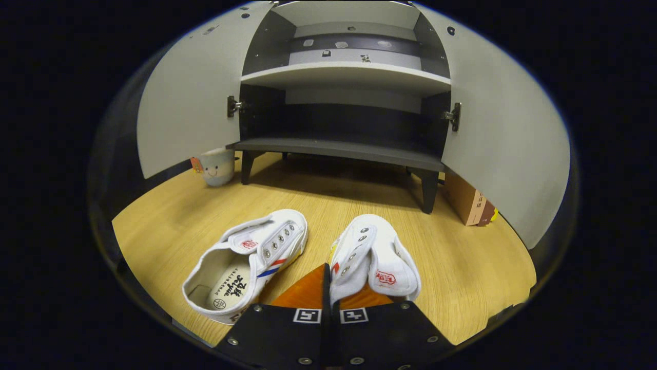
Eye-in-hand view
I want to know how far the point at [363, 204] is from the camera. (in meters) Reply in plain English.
The camera is separated from the point at [363, 204] by 0.36 m.

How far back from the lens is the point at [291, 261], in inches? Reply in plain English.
The point at [291, 261] appears at a camera distance of 8 in.

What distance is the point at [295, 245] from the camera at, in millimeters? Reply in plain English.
The camera is separated from the point at [295, 245] by 200 mm.

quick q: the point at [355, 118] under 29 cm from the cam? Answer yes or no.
no

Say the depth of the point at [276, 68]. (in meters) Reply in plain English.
The range from the camera to the point at [276, 68] is 0.25 m.

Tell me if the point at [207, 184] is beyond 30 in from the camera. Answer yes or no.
no

